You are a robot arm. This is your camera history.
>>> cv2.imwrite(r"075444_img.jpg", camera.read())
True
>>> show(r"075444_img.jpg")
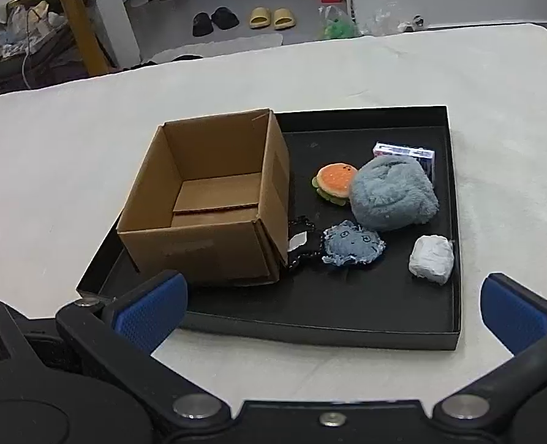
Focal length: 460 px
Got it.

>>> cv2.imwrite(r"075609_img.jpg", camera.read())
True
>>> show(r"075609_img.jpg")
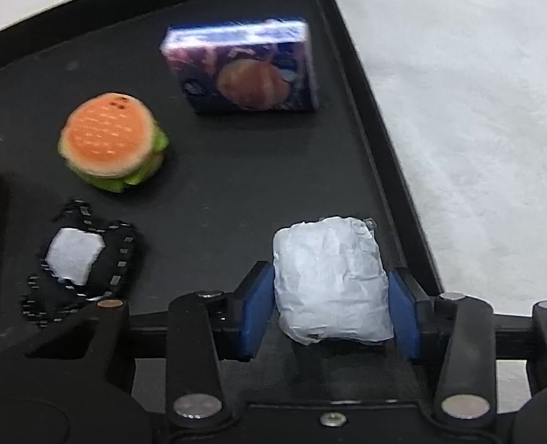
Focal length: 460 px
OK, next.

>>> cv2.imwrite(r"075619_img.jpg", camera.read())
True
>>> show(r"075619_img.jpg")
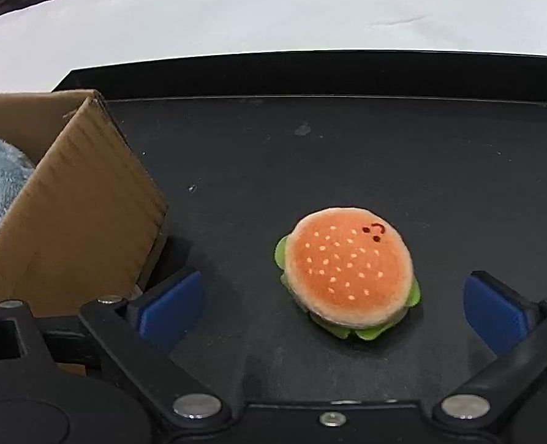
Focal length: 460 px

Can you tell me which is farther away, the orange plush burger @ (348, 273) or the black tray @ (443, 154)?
Farther: the black tray
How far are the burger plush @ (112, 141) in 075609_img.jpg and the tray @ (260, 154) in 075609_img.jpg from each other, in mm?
Close to 76 mm.
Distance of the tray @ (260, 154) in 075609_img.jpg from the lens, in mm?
Maybe 229 mm.
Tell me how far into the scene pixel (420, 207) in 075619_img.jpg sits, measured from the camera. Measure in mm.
Somewhere near 215 mm.
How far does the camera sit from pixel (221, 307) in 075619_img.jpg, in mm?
213 mm, roughly.
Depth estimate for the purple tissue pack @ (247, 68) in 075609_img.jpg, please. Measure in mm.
212 mm from the camera.
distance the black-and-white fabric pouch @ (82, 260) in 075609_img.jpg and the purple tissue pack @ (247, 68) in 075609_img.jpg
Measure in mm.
That's roughly 122 mm.
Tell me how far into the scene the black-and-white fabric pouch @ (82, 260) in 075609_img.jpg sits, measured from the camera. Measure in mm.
Roughly 202 mm.
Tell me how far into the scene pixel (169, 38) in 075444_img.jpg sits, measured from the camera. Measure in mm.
Roughly 2331 mm.
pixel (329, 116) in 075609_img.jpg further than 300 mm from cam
No.
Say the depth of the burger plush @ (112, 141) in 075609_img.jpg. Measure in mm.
I'd estimate 218 mm.
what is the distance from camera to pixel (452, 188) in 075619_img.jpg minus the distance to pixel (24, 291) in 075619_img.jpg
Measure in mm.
Close to 68 mm.
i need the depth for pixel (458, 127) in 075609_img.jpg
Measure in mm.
It's about 214 mm away.
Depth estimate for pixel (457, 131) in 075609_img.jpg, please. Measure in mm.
The camera is 212 mm from pixel (457, 131) in 075609_img.jpg.
